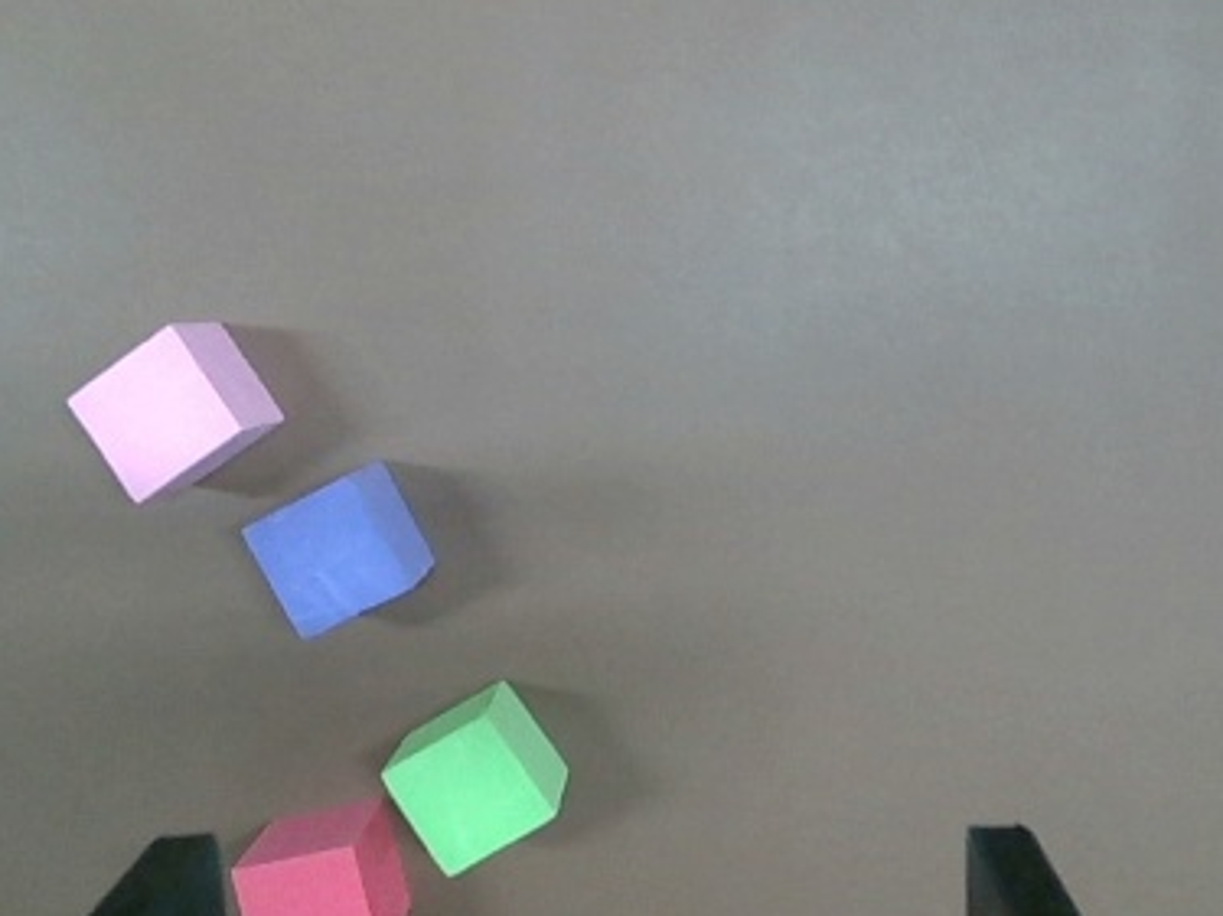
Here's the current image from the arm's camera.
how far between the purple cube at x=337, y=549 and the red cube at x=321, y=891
About 0.163 metres

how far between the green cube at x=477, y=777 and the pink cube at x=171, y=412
About 0.220 metres

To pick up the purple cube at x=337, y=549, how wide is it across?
About 0.071 metres

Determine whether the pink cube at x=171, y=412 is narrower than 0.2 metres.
Yes

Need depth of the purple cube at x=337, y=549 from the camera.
About 0.581 metres

